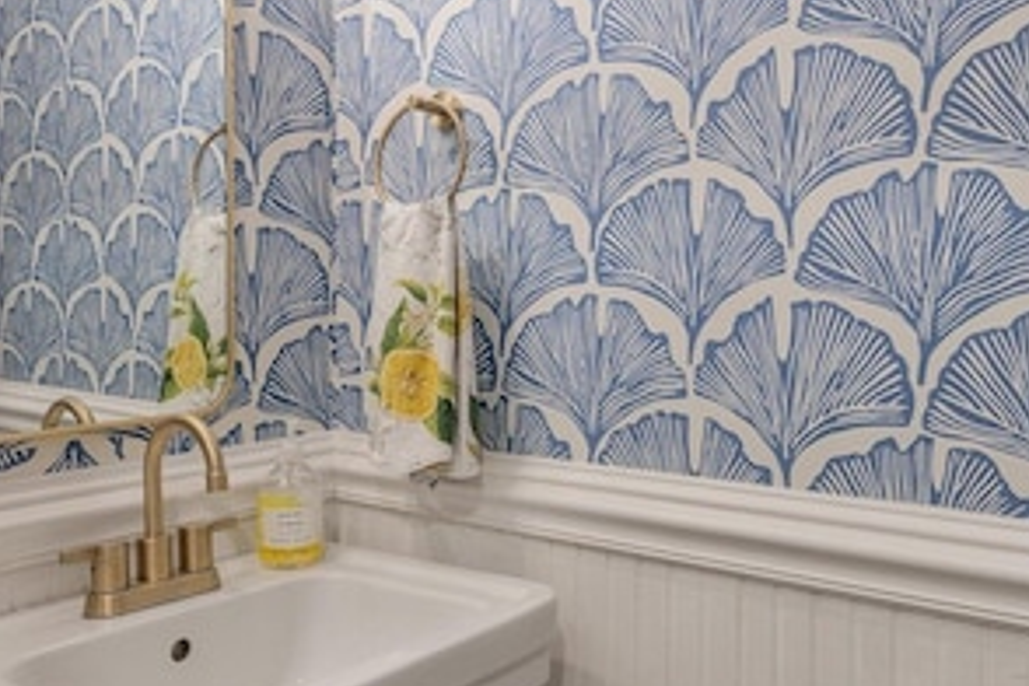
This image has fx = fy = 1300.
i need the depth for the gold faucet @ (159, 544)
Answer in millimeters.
Roughly 1265 millimeters from the viewpoint.
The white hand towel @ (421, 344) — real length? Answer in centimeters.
28.9 centimeters end to end.
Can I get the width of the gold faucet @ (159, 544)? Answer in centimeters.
About 15.5 centimeters across.
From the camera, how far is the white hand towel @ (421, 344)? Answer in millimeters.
Approximately 1353 millimeters.
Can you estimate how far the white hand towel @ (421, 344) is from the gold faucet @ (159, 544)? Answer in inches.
The distance is about 12.8 inches.
